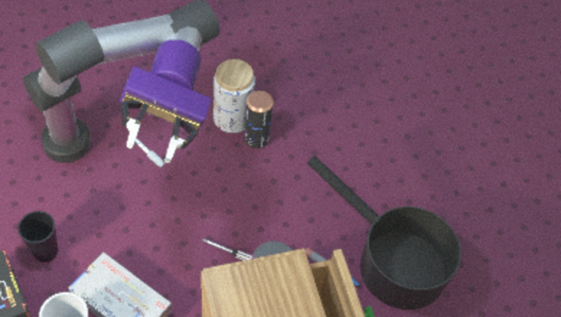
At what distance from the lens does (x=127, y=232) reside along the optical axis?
4.953 feet

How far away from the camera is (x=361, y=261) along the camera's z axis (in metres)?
1.498

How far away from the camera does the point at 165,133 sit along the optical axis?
1.648 m

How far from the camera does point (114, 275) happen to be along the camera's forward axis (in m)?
1.414

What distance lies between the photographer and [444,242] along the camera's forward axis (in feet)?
4.918

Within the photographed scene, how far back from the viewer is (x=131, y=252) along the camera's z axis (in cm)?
148.6

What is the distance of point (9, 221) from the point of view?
1.503 metres

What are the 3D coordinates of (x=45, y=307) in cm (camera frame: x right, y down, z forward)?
(-39.6, 25.2, 130.3)

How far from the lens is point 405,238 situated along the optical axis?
154.8cm

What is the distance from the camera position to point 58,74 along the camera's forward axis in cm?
120.4
